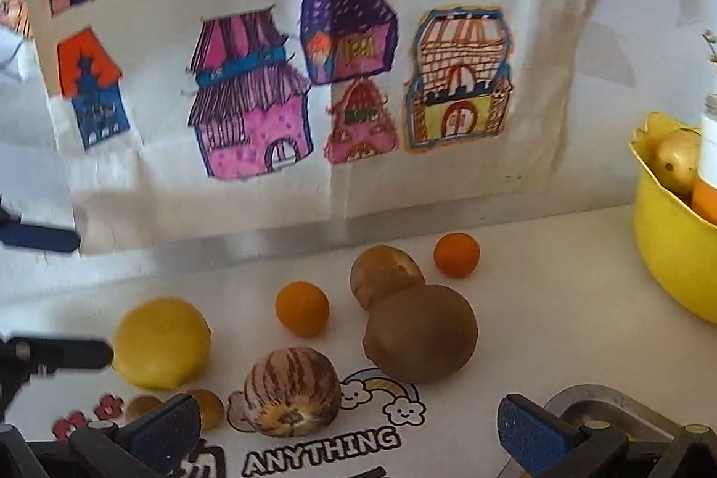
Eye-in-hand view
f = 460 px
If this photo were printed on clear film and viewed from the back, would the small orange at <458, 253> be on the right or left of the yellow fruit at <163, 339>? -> Left
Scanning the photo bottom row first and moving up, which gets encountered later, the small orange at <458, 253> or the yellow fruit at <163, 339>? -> The small orange
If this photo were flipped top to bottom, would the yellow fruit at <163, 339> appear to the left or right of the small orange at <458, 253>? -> Left
